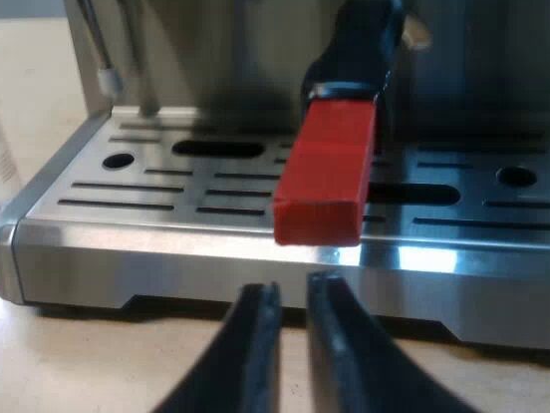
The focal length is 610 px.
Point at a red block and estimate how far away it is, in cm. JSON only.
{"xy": [319, 201], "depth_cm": 14.3}
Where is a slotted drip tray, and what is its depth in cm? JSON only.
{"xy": [166, 173], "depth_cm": 34.4}
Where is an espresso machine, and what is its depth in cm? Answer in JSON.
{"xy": [148, 206], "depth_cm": 32.1}
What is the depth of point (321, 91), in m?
0.180
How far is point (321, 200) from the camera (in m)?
0.143
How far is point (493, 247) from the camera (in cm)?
26.9
